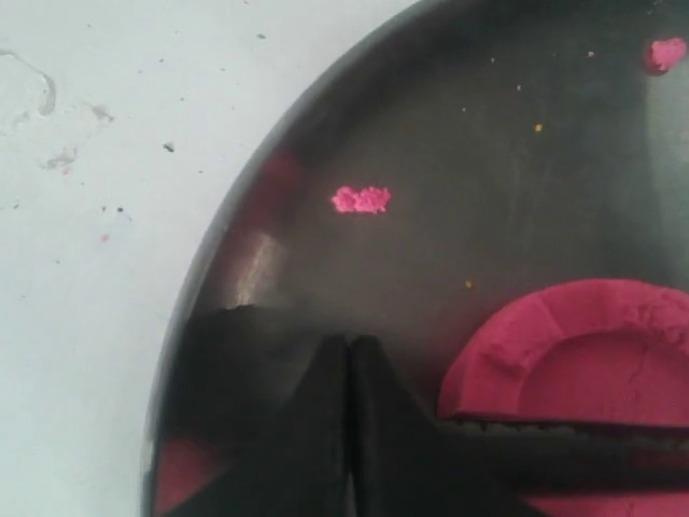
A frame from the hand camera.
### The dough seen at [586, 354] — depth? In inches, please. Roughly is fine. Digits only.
5

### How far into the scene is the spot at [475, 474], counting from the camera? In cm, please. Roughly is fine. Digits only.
7

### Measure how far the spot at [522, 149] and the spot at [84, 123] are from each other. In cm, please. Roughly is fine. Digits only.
11

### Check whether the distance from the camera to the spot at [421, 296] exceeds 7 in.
no

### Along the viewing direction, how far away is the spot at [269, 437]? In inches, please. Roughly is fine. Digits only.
3

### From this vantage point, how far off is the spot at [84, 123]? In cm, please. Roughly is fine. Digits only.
14

